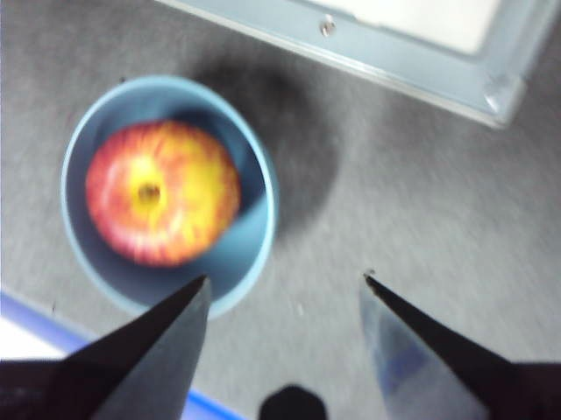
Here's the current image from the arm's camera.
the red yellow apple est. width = 74 millimeters
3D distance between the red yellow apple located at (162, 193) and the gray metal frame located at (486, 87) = 170 millimeters
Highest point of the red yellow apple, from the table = 65 millimeters
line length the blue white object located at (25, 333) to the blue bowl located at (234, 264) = 205 millimeters
